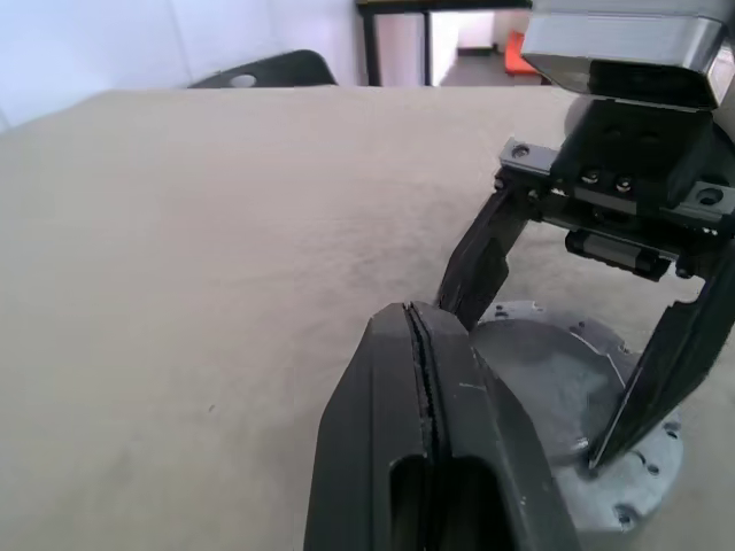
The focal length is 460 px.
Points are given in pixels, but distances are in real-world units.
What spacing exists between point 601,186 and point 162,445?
181mm

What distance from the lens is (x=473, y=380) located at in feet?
0.220

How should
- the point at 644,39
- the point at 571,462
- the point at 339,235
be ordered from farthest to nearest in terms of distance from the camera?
the point at 339,235 → the point at 571,462 → the point at 644,39

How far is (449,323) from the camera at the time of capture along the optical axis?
0.269ft

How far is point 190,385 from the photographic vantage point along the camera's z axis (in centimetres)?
19.4

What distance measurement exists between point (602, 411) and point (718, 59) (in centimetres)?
9.5

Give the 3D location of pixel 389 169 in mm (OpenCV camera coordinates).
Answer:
(19, -87, 362)

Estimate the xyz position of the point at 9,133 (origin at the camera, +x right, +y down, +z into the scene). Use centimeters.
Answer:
(-47.8, -19.4, 59.8)

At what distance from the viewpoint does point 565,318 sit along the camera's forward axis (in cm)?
16.4

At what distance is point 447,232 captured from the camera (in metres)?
0.277

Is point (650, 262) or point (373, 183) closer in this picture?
point (650, 262)

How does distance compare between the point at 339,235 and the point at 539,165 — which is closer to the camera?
the point at 539,165

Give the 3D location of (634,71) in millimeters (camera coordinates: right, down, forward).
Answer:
(65, -50, 108)

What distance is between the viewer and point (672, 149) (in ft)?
0.429

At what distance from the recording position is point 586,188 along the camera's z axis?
14.6 cm

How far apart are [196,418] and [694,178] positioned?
192 mm

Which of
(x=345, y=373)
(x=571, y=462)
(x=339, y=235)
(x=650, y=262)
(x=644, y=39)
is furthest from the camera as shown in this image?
(x=339, y=235)

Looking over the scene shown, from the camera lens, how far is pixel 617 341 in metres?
0.157

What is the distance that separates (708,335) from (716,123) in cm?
6.3

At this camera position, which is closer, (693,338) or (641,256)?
(693,338)

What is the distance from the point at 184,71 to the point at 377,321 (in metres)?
0.916

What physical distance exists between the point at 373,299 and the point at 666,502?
0.463ft

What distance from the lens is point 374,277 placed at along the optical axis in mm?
246
